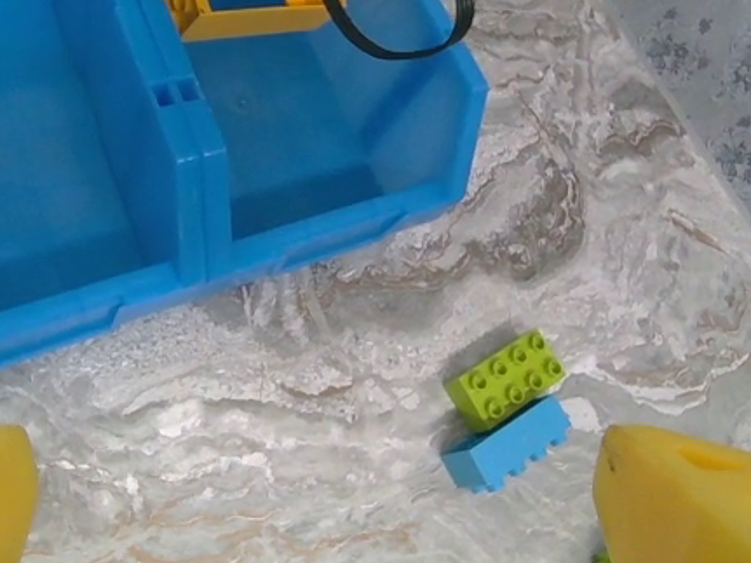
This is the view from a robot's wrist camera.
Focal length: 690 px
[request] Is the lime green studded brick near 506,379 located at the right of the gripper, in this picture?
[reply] Yes
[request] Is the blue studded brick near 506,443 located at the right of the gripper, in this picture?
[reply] Yes
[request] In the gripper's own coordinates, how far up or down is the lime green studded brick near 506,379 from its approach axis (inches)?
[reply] For the arm to point straight at the lime green studded brick near 506,379, its up/down shift in the end effector's frame is 7.0 inches down.
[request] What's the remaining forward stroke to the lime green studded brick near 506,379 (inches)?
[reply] Along the gripper's pointing direction, the lime green studded brick near 506,379 lies ahead of the fingertips by 9.1 inches.
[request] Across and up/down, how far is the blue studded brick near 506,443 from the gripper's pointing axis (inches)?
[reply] To center the blue studded brick near 506,443 on the tool axis, the gripper moves 3.9 inches right and 7.4 inches down.
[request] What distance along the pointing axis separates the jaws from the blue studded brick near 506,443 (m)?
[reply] Measured along the approach axis, the fingertips are short of the blue studded brick near 506,443 by 0.195 metres.
